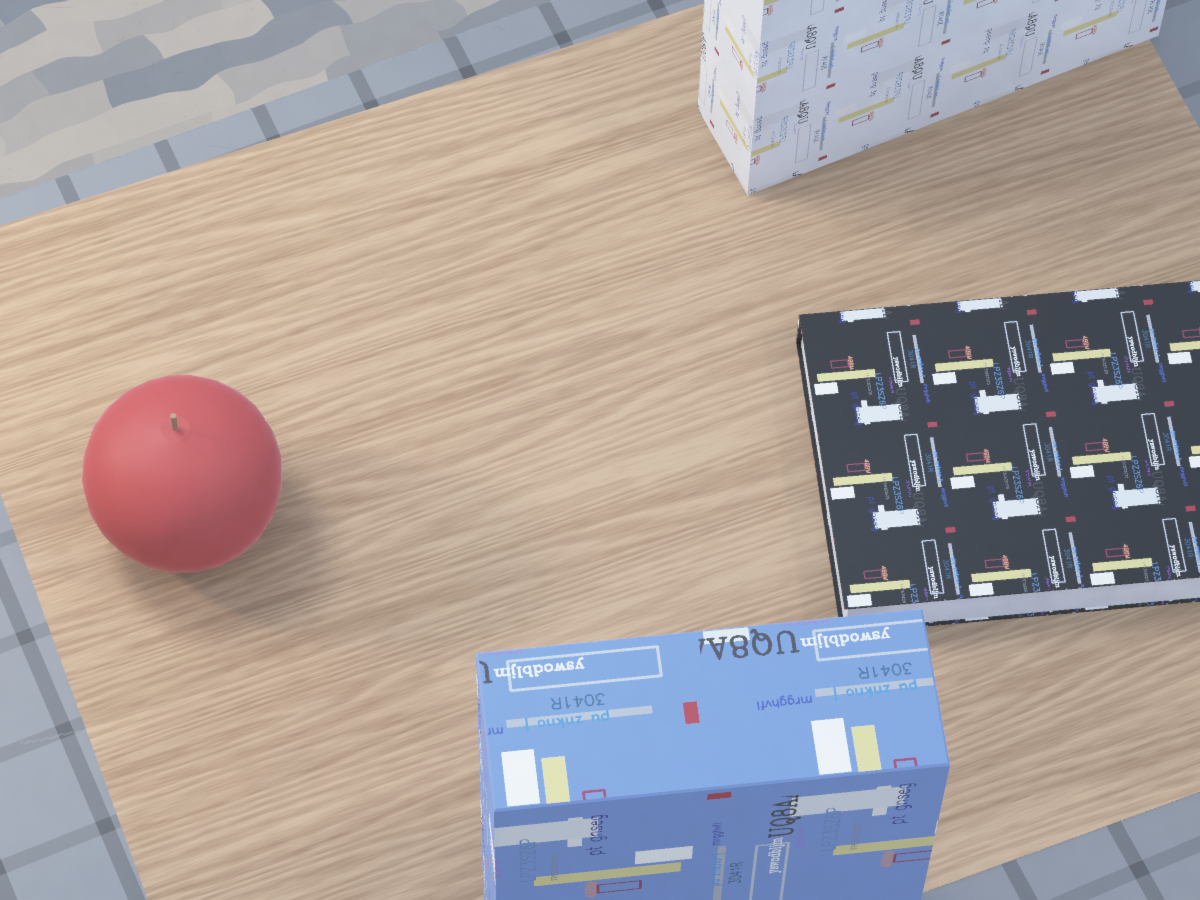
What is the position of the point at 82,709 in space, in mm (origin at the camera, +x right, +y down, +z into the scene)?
(-213, 107, 1631)

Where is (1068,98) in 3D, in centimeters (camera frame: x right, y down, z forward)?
(21.2, -15.9, 178.7)

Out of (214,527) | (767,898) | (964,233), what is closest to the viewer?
(767,898)

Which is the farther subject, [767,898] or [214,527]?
[214,527]

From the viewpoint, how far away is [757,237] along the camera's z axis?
174.8 cm

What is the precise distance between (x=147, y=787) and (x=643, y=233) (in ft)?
1.108

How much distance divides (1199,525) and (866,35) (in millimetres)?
252

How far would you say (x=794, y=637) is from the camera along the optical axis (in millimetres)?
1393

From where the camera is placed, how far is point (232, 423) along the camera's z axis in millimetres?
1617

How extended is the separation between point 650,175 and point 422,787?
314 millimetres

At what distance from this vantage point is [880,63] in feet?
5.622

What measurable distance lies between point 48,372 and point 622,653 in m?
0.417

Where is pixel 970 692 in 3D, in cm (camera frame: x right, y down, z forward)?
(15.4, 10.1, 164.0)

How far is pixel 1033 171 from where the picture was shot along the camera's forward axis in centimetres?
176.7

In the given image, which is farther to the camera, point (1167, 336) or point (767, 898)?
point (1167, 336)

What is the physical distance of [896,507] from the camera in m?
1.655

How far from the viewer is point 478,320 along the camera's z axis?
5.659 feet

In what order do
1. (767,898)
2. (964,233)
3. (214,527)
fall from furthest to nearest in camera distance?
(964,233), (214,527), (767,898)

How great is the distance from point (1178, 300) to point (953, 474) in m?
0.133

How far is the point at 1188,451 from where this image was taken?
1670mm

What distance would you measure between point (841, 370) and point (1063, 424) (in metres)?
0.097

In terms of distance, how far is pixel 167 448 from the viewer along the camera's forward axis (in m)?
1.605
